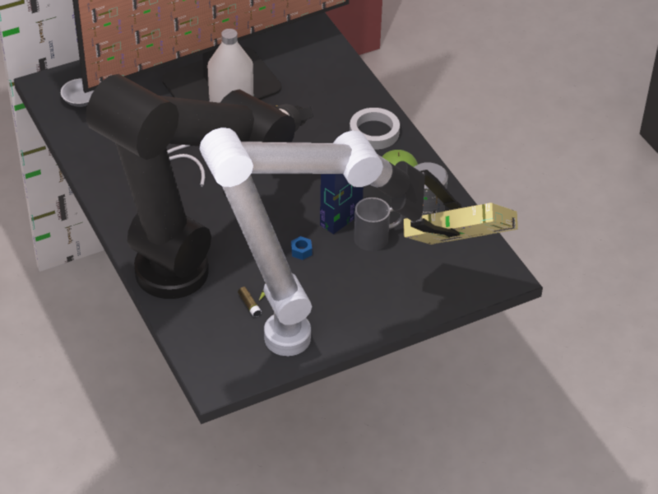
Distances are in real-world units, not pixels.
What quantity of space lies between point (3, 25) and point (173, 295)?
0.76 meters

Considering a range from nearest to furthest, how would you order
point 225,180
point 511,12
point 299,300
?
point 225,180
point 299,300
point 511,12

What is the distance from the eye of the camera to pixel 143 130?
2.69 metres

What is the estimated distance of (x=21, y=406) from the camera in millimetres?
3635

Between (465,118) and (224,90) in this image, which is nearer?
(224,90)

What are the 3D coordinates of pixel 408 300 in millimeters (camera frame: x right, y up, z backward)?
(150, -102, -3066)

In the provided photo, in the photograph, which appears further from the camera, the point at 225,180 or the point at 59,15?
the point at 59,15

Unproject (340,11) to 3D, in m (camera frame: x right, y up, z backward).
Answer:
(0.032, 0.630, -4.362)

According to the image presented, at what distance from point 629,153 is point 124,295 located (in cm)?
137.4

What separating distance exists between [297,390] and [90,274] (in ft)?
2.01

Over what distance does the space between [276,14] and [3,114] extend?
116.8 centimetres

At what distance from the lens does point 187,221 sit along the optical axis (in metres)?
3.00

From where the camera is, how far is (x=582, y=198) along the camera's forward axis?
412.9 centimetres

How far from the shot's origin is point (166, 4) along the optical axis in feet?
10.69

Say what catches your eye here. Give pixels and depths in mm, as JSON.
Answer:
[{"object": "nut", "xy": [302, 244], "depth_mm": 3152}, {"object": "box", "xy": [466, 223], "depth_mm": 2908}]

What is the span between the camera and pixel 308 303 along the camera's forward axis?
2.89m

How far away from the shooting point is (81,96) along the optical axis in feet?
11.32

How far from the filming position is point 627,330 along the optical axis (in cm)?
382.3
